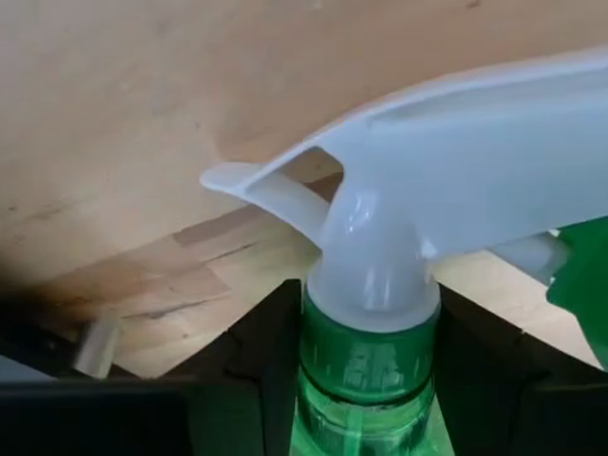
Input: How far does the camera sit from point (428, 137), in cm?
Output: Around 6.8 cm
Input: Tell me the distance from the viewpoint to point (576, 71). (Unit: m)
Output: Around 0.065 m
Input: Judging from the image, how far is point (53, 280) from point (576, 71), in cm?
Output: Around 13.5 cm
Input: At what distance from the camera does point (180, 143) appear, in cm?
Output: Around 8.6 cm
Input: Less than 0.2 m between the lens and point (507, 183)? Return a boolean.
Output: True
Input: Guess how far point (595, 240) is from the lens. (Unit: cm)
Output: Around 7.9 cm
